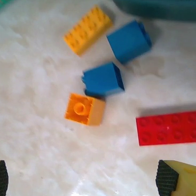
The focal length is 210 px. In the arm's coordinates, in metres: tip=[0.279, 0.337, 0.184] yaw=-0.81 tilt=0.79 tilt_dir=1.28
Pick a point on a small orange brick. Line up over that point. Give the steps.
Small orange brick: pixel (85, 109)
Where the gripper would land: (147, 149)
Offset right in the picture ≈ -0.058 m
Offset up in the picture ≈ 0.046 m
Picture right, in the arm's axes = (cos(yaw), sin(yaw)) = (cos(-0.81), sin(-0.81)) = (0.689, -0.724)
Picture up, in the arm's axes = (-sin(yaw), cos(yaw)) = (0.724, 0.689)
Move = offset right × picture right + offset up × picture up = -0.058 × (0.689, -0.724) + 0.046 × (0.724, 0.689) = (-0.007, 0.074) m
Target = tip + move = (0.279, 0.337) + (-0.007, 0.074) = (0.272, 0.411) m
Distance to move = √((-0.007)² + 0.074²) = 0.074 m
Lined up already (within 0.02 m)? 0.074 ≥ 0.02, so no
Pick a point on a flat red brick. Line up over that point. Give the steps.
Flat red brick: pixel (170, 127)
Where the gripper would land: (147, 149)
Offset right in the picture ≈ 0.027 m
Offset up in the picture ≈ 0.024 m
Picture right, in the arm's axes = (cos(yaw), sin(yaw)) = (cos(-0.81), sin(-0.81)) = (0.689, -0.724)
Picture up, in the arm's axes = (-sin(yaw), cos(yaw)) = (0.724, 0.689)
Move = offset right × picture right + offset up × picture up = 0.027 × (0.689, -0.724) + 0.024 × (0.724, 0.689) = (0.036, -0.003) m
Target = tip + move = (0.279, 0.337) + (0.036, -0.003) = (0.315, 0.334) m
Distance to move = √(0.036² + (-0.003)²) = 0.036 m
Lined up already (within 0.02 m)? 0.036 ≥ 0.02, so no
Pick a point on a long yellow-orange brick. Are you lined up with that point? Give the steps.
Long yellow-orange brick: pixel (88, 29)
Where the gripper would land: (147, 149)
Offset right in the picture ≈ -0.062 m
Offset up in the picture ≈ 0.153 m
Picture right, in the arm's axes = (cos(yaw), sin(yaw)) = (cos(-0.81), sin(-0.81)) = (0.689, -0.724)
Picture up, in the arm's axes = (-sin(yaw), cos(yaw)) = (0.724, 0.689)
Move = offset right × picture right + offset up × picture up = -0.062 × (0.689, -0.724) + 0.153 × (0.724, 0.689) = (0.068, 0.150) m
Target = tip + move = (0.279, 0.337) + (0.068, 0.150) = (0.347, 0.487) m
Distance to move = √(0.068² + 0.150²) = 0.165 m
Lined up (within 0.02 m)? 0.165 ≥ 0.02, so no
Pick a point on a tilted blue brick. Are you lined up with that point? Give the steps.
Tilted blue brick: pixel (129, 41)
Where the gripper would land: (147, 149)
Offset right in the picture ≈ -0.007 m
Offset up in the picture ≈ 0.121 m
Picture right, in the arm's axes = (cos(yaw), sin(yaw)) = (cos(-0.81), sin(-0.81)) = (0.689, -0.724)
Picture up, in the arm's axes = (-sin(yaw), cos(yaw)) = (0.724, 0.689)
Move = offset right × picture right + offset up × picture up = -0.007 × (0.689, -0.724) + 0.121 × (0.724, 0.689) = (0.083, 0.088) m
Target = tip + move = (0.279, 0.337) + (0.083, 0.088) = (0.362, 0.425) m
Distance to move = √(0.083² + 0.088²) = 0.121 m
Lined up (within 0.02 m)? 0.121 ≥ 0.02, so no
